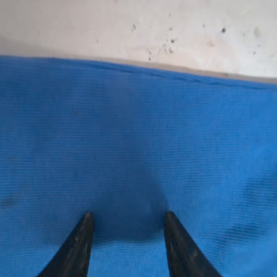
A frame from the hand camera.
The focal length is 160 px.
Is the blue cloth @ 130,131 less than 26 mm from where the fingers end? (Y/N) N
